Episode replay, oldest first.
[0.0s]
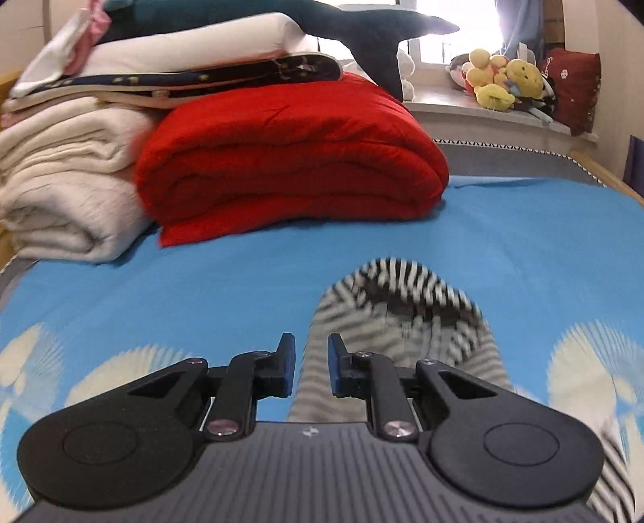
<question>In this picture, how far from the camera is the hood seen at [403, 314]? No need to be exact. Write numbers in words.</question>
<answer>Thirty-one centimetres</answer>
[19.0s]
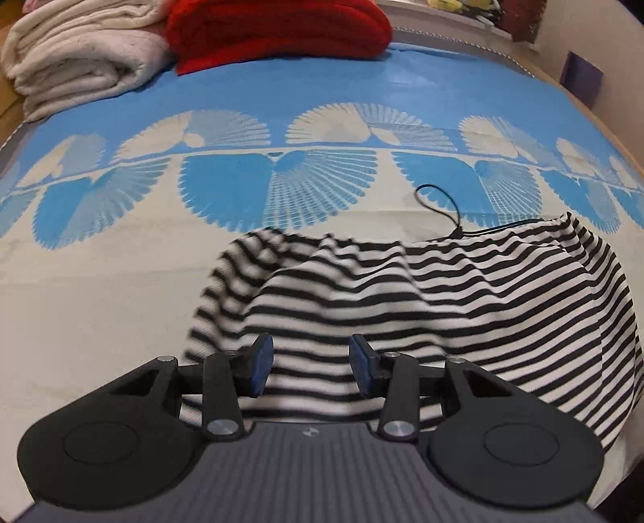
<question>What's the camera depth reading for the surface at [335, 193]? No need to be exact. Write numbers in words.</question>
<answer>Thirty-four centimetres</answer>
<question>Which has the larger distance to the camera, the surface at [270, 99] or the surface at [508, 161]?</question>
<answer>The surface at [270, 99]</answer>
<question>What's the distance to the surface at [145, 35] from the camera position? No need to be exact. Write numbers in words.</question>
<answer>Forty-seven centimetres</answer>
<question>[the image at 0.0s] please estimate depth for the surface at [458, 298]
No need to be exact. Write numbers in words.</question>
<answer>Thirty-one centimetres</answer>
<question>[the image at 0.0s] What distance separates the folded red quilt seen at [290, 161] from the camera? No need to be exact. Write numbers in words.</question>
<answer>Forty-three centimetres</answer>
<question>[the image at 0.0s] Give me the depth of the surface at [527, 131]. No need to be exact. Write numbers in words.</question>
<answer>Eighty centimetres</answer>
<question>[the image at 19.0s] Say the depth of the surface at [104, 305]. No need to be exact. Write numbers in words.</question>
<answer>Twenty-five centimetres</answer>
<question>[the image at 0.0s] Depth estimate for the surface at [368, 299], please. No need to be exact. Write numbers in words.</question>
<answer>Thirty-three centimetres</answer>
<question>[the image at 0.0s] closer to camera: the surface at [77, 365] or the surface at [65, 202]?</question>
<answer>The surface at [77, 365]</answer>
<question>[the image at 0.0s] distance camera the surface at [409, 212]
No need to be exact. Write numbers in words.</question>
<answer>Fifty-one centimetres</answer>
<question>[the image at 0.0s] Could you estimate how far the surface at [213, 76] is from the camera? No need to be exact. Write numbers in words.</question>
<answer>Forty-four centimetres</answer>
